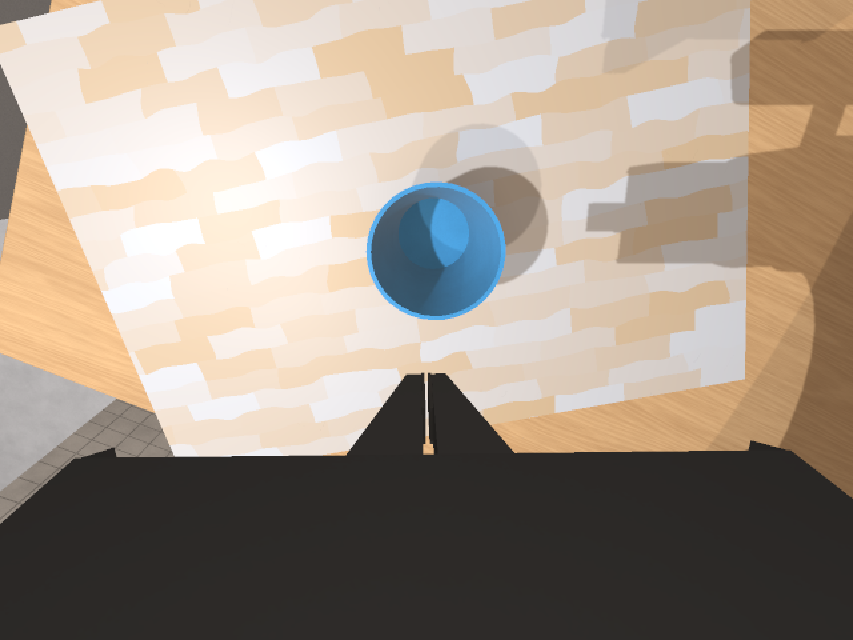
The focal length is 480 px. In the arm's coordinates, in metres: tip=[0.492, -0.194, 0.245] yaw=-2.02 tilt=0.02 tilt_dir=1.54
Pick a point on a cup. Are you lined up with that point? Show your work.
Cup: pixel (436, 251)
Where the gripper would land: (424, 240)
Error right in the picture ≈ 0.008 m
Error up in the picture ≈ -0.008 m
Picture right, in the arm's axes = (cos(yaw), sin(yaw)) = (cos(-2.02), sin(-2.02)) = (-0.434, -0.901)
Picture up, in the arm's axes = (-sin(yaw), cos(yaw)) = (0.901, -0.434)
Move = error right * picture right + error up * picture up = 0.008 * (-0.434, -0.901) + (-0.008) * (0.901, -0.434) = (-0.011, -0.004) m
Goal = tip + move = (0.492, -0.194) + (-0.011, -0.004) = (0.481, -0.198) m
Length of the move = sqrt((-0.011)^2 + (-0.004)^2) = 0.012 m
Lined up (within 0.02 m)? 0.012 < 0.02, so yes
